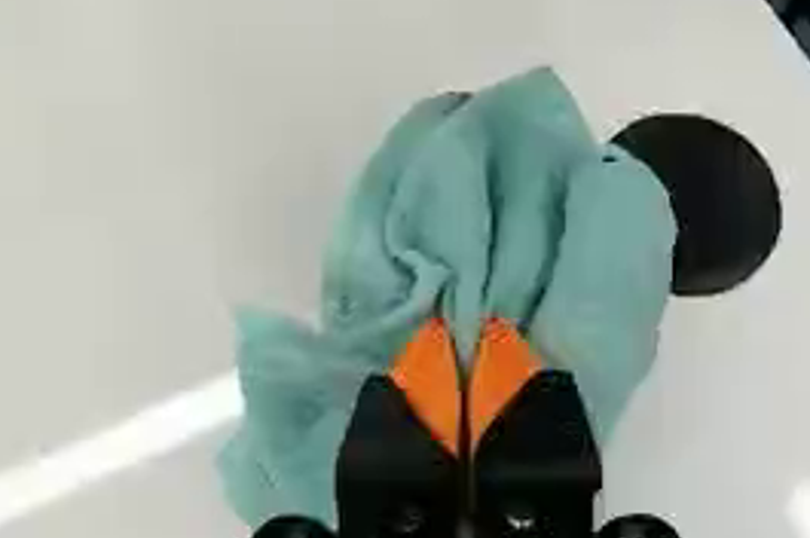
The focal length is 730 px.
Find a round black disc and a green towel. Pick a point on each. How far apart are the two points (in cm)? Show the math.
Round black disc: pixel (713, 172), depth: about 34.6 cm
Green towel: pixel (487, 209), depth: about 20.4 cm
Gap across the image: about 11.4 cm
Depth gap = 34.6 - 20.4 = 14.2 cm
Total distance = sqrt(gap across the image^2 + depth gap^2) = sqrt(11.4^2 + 14.2^2) = 18.2 cm
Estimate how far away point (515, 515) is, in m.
0.130
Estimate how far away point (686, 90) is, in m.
0.363
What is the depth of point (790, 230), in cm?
33.9
